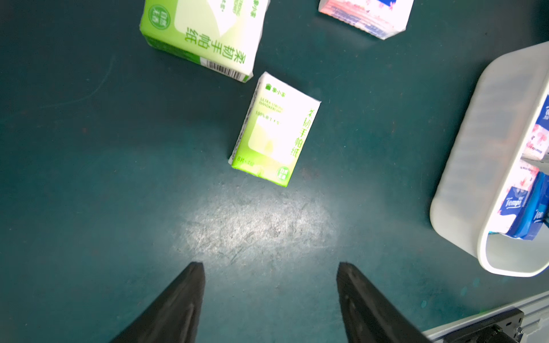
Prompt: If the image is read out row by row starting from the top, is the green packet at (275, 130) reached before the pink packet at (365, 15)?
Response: no

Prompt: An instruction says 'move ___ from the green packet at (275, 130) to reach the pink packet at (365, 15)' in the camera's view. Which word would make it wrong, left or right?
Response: left

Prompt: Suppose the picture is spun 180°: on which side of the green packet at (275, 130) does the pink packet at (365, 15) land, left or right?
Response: left

